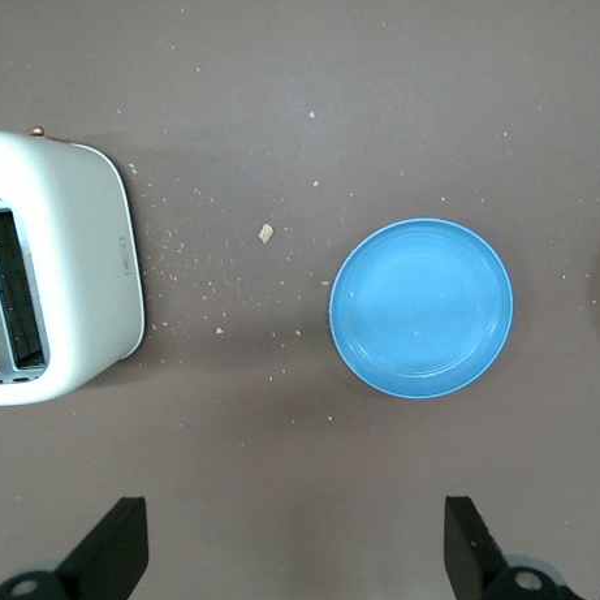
### Counting pixel columns from the left edge, does the white toaster seen at <40, 206> come before the middle column?
Yes

### Which way, right or left, would I slide the gripper in a photo edit to move it away from the white toaster seen at <40, 206>?
Right

